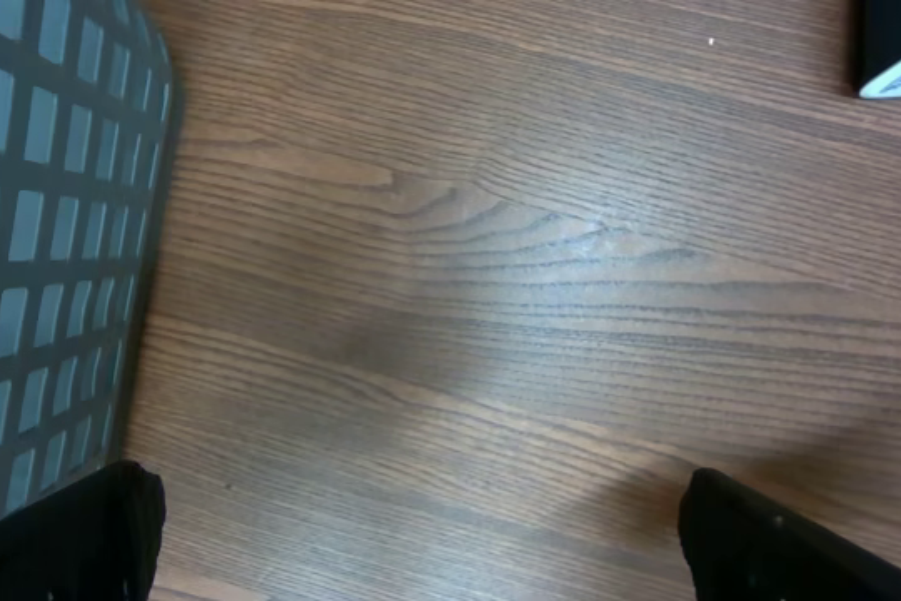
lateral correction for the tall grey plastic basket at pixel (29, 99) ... left 14 centimeters
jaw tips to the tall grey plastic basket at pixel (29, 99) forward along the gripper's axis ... 13 centimeters
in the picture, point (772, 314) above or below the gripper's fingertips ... above
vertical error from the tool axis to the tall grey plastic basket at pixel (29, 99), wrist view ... up 5 centimeters
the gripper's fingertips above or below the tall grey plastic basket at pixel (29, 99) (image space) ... below
